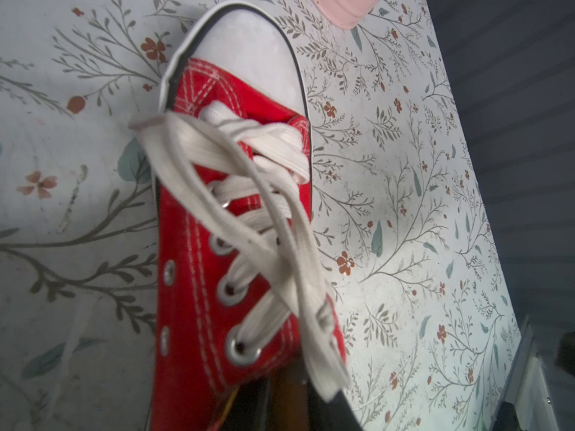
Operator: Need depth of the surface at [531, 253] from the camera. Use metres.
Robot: 0.435 metres.
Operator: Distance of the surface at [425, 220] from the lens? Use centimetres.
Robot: It's 28.4 centimetres away.
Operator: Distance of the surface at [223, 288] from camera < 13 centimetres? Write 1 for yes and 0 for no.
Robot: 1
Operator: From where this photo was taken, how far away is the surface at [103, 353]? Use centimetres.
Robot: It's 10.0 centimetres away.
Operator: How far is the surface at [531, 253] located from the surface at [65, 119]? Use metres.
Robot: Best guess: 0.639 metres.
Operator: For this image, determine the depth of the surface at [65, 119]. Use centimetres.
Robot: The depth is 10.6 centimetres.
